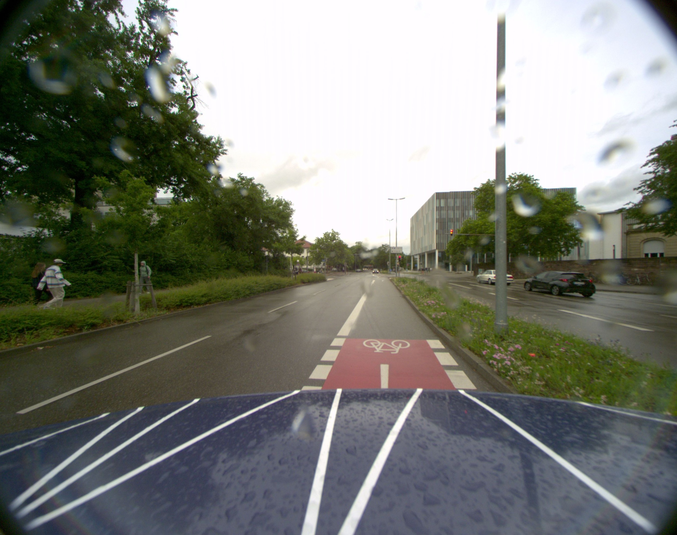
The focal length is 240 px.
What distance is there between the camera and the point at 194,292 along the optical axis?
391 inches

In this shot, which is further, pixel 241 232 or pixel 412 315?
pixel 241 232

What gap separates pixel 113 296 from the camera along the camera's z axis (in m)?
12.2

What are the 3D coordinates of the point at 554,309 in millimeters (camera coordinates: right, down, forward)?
(8927, 1623, 9872)

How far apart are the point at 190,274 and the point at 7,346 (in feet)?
43.0

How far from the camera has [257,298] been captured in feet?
44.7

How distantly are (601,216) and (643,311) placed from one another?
60479 mm

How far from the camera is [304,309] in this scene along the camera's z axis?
32.8ft

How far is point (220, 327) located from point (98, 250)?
10712 millimetres

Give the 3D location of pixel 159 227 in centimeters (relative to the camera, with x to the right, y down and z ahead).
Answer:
(-612, -144, 807)

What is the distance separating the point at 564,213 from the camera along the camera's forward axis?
3072 cm

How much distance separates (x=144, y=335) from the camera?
6.42 metres

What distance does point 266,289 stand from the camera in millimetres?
14822

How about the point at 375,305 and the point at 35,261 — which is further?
the point at 35,261

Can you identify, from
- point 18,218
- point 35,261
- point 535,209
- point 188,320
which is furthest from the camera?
point 18,218

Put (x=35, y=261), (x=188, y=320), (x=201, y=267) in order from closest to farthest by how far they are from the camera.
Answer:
1. (x=188, y=320)
2. (x=35, y=261)
3. (x=201, y=267)

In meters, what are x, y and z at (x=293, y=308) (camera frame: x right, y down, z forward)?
(-1.97, 1.63, 10.06)

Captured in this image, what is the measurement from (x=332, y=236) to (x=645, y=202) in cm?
5715

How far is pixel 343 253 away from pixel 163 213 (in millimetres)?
62712

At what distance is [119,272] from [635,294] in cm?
3154

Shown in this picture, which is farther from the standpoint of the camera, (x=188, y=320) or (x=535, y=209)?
(x=535, y=209)

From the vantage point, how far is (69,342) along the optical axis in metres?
5.68

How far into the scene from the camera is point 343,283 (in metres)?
25.8
